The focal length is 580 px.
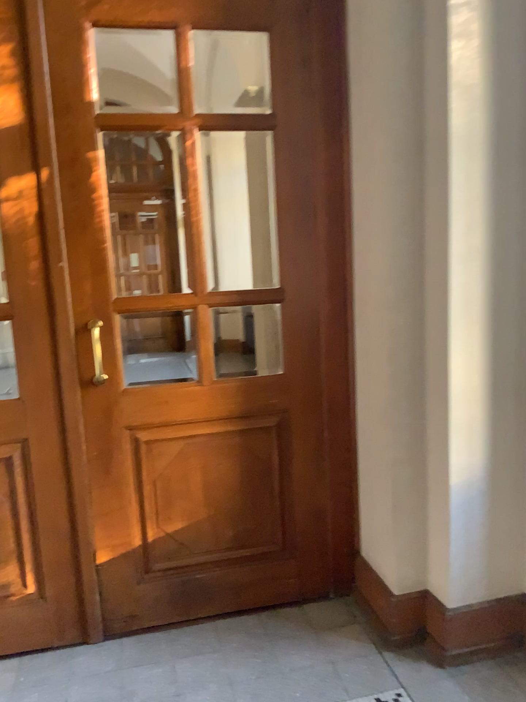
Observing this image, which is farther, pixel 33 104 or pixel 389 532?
pixel 389 532

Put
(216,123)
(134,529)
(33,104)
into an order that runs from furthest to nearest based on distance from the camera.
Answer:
1. (134,529)
2. (216,123)
3. (33,104)

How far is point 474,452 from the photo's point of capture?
216 centimetres

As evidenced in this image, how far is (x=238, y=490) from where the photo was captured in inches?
101

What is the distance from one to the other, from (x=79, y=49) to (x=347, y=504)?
2171mm

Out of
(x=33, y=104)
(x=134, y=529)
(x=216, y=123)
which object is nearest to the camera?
(x=33, y=104)

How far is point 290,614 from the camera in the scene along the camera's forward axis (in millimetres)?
2576

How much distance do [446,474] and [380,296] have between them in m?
0.71

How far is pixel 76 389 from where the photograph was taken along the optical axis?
2.31 metres

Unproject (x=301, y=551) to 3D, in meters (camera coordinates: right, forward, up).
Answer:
(0.18, 2.66, -0.95)

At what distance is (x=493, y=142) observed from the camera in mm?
2018

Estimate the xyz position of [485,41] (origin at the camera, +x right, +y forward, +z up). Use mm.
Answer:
(748, 1947, 1012)

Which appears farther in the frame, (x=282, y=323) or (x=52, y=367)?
(x=282, y=323)

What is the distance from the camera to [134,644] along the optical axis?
2.41 meters

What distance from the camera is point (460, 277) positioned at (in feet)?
6.72

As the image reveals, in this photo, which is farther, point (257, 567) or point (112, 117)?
point (257, 567)

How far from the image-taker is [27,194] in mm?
2182

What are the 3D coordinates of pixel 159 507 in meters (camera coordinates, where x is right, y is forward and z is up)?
(-0.44, 2.48, -0.70)

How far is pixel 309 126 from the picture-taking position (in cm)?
238

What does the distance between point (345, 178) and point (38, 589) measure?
213 centimetres

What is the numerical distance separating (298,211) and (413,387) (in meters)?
0.86

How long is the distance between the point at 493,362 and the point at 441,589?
90cm

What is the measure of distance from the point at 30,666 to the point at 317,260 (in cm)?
201
